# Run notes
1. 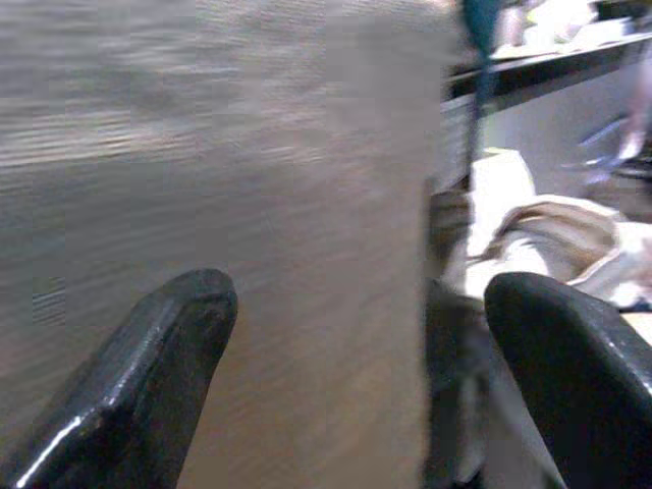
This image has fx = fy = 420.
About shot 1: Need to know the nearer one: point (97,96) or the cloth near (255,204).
point (97,96)
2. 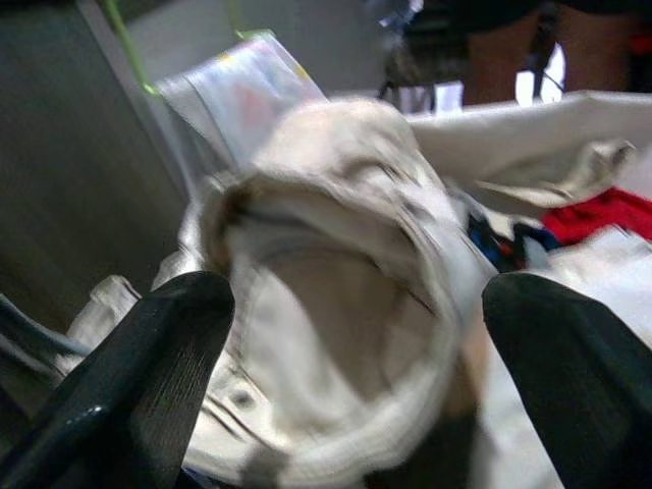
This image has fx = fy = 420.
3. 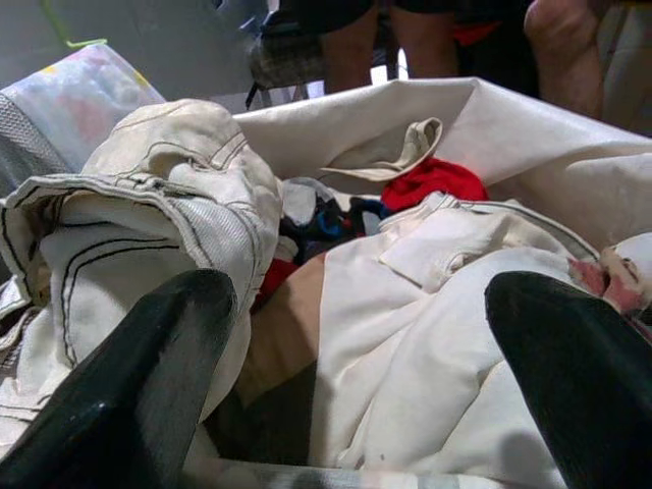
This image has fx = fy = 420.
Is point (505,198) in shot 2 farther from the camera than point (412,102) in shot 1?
yep
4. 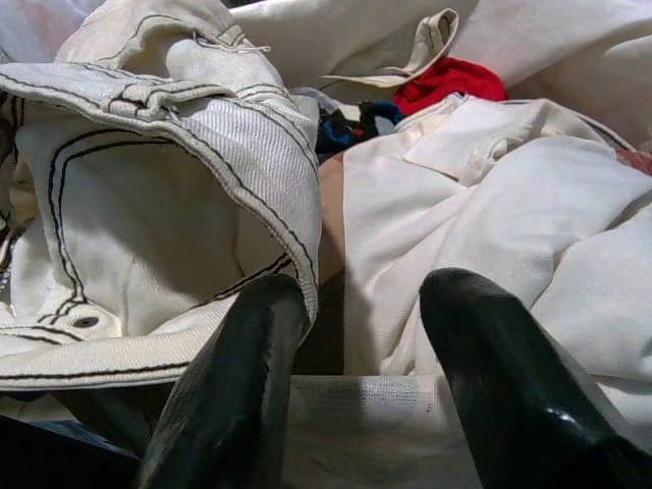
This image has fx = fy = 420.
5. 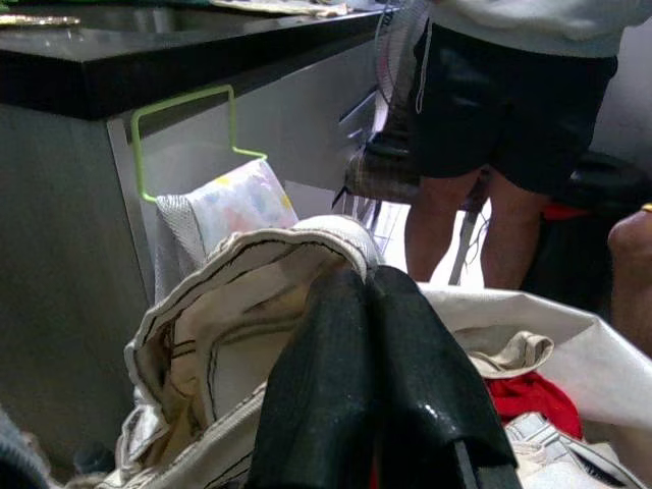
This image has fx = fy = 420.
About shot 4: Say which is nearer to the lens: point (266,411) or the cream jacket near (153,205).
point (266,411)
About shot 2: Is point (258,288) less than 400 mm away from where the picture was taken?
yep
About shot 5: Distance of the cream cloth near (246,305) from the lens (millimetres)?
124
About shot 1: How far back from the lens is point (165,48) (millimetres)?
112
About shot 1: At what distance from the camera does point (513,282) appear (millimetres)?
90
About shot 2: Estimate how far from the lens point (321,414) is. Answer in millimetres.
147
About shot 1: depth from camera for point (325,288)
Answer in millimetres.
181
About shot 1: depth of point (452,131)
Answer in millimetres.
264
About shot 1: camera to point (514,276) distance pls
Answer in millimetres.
93
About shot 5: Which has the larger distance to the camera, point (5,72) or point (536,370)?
point (536,370)
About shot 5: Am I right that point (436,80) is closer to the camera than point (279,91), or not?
nope
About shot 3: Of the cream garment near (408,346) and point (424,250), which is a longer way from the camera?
point (424,250)
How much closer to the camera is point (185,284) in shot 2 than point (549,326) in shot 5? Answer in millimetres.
342
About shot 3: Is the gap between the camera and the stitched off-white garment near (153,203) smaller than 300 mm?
yep
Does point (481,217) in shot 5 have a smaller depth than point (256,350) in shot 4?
nope
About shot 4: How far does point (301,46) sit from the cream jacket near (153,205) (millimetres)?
240
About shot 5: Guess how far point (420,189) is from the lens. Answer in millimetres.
1010
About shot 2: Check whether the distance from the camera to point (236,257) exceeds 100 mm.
yep
